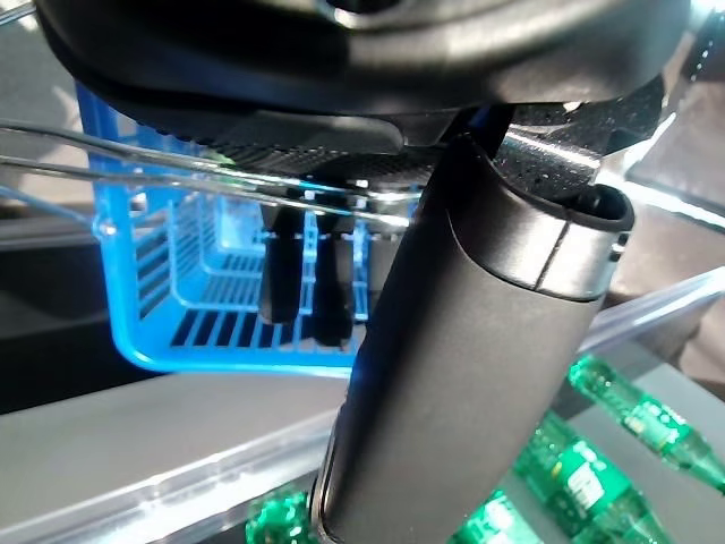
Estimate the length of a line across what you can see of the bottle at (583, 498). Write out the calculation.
True size ≈ 8.7 cm
Edges: (557, 521), (618, 469)
Size in the image = √((618 − 557)² + (521 − 469)²) = 80 px
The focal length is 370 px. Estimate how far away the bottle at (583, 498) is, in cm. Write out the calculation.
Depth = focal length × true size / size in the image = 370 × 8.7 / 80 = 40.2 cm
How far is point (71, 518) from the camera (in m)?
0.259
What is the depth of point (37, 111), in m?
0.501
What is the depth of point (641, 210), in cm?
109.4
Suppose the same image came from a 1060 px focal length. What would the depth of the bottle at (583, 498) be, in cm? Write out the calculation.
Depth = focal length × true size / size in the image = 1060 × 8.7 / 80 = 115.3 cm
